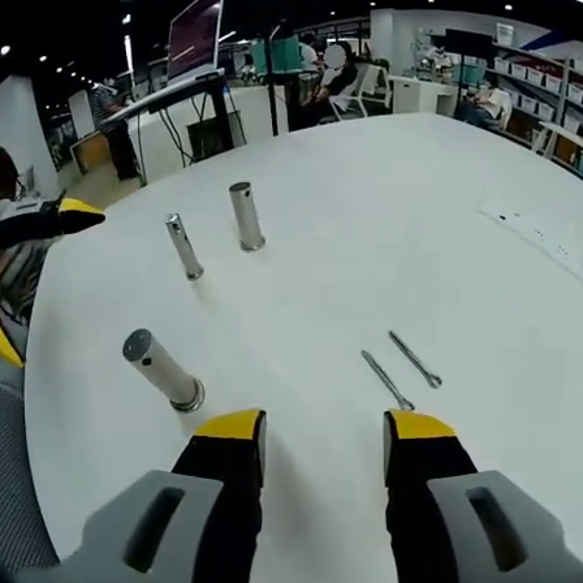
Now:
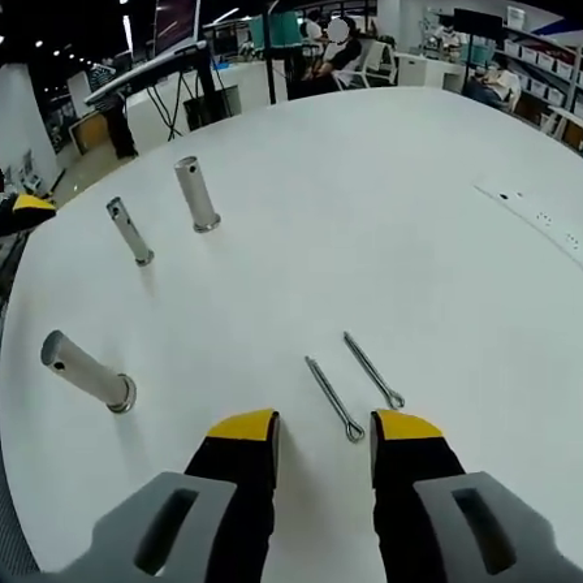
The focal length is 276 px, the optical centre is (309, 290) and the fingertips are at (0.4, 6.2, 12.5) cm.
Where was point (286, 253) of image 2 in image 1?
[329, 269]
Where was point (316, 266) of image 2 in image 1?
[356, 279]
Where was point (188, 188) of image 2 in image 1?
[239, 210]
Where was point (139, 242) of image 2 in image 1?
[193, 258]
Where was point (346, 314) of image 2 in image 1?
[388, 317]
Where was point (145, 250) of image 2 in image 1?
[196, 265]
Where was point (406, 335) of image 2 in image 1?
[437, 331]
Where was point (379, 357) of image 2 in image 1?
[420, 350]
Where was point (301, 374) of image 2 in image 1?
[358, 365]
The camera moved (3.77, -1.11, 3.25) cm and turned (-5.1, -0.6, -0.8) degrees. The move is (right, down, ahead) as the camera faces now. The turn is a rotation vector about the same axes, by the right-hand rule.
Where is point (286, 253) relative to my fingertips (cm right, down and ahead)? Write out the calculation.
Match in image 1: (329, 269)
Lens distortion: small
Corrected for the turn = (329, 269) rotated by (5.1, 0.6, 0.8) degrees = (333, 244)
Shift in x = 333 - 286 = 47 px
Pixels from centre = 333 - 309 = 24 px
Depth = (focal length * move right - pixels from centre * move ahead) / shift = (276 * 3.77 - 24 * 3.25) / 47 = (1040.52 - 78) / 47 = 962.52 / 47 = 20.5 cm
Right of the camera = (x - centre x) * depth / focal length = (286 - 309) * 20.5 / 276 = -1.7 cm
Down from the camera = (y - centre y) * depth / focal length = (253 - 290) * 20.5 / 276 = -2.7 cm
From the fingertips = (right, down, depth) - fingertips = (-1.7, -2.7, 20.5) - (0.4, 6.2, 12.5) = (-2.1, -8.9, 8.0) cm
Would the fingertips close on that exact spot? no
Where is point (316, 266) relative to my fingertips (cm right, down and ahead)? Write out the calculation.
Match in image 1: (356, 279)
Lens distortion: small
Corrected for the turn = (356, 279) rotated by (5.1, 0.6, 0.8) degrees = (360, 255)
Shift in x = 360 - 316 = 44 px
Pixels from centre = 360 - 309 = 51 px
Depth = (focal length * move right - pixels from centre * move ahead) / shift = (276 * 3.77 - 51 * 3.25) / 44 = (1040.52 - 165.75) / 44 = 874.77 / 44 = 19.9 cm
Right of the camera = (x - centre x) * depth / focal length = (316 - 309) * 19.9 / 276 = 0.5 cm
Down from the camera = (y - centre y) * depth / focal length = (266 - 290) * 19.9 / 276 = -1.7 cm
From the fingertips = (right, down, depth) - fingertips = (0.5, -1.7, 19.9) - (0.4, 6.2, 12.5) = (0.1, -7.9, 7.4) cm
Would the fingertips close on that exact spot? no
